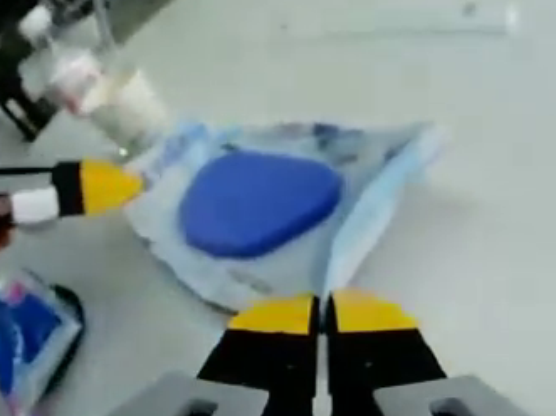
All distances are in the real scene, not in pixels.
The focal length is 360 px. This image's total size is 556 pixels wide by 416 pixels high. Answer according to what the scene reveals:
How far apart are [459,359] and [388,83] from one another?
7.33 inches

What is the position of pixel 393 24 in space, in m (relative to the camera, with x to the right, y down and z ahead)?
(0.100, -0.157, 0.266)

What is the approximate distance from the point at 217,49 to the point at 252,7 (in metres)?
0.101

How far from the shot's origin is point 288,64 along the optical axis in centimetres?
30.4

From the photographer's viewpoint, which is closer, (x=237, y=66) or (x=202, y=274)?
(x=202, y=274)

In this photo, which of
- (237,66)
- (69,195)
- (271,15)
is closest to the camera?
(69,195)

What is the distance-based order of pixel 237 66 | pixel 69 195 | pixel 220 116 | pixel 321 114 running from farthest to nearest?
pixel 237 66 > pixel 220 116 > pixel 321 114 > pixel 69 195

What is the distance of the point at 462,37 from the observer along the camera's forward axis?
220 millimetres

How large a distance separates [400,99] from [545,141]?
0.100m

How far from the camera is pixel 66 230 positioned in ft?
1.067

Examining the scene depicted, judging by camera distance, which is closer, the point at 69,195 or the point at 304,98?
the point at 69,195

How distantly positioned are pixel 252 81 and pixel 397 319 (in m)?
0.272

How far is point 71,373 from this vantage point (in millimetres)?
215

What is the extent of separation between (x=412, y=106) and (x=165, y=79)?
32.5 cm

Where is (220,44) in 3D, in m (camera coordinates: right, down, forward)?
(-0.074, -0.199, 0.403)

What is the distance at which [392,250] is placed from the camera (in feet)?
0.547

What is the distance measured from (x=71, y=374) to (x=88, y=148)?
11.78 inches

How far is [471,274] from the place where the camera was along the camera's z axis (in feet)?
0.464

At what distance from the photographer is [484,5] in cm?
22.7

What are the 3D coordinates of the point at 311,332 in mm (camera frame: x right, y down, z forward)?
(8, 35, 93)

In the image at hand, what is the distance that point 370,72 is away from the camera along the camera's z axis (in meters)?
0.245

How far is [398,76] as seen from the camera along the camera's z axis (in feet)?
0.751

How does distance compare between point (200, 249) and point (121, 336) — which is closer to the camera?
point (200, 249)
